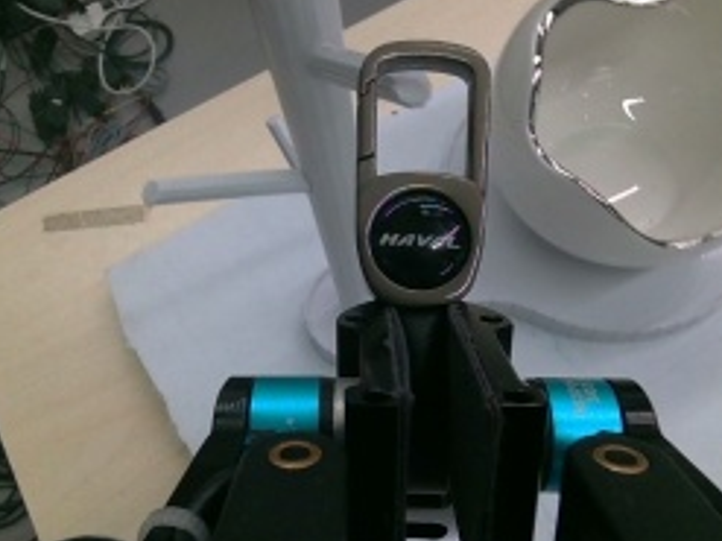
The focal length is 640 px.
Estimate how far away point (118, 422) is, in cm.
33.9
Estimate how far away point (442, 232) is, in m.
0.121
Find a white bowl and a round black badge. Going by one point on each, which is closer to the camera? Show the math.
White bowl: at (659, 77), depth: about 31.8 cm
Round black badge: at (419, 235), depth: about 12.1 cm
Compare the depths: 12.1 < 31.8
Closer: round black badge
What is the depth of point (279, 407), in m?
0.090
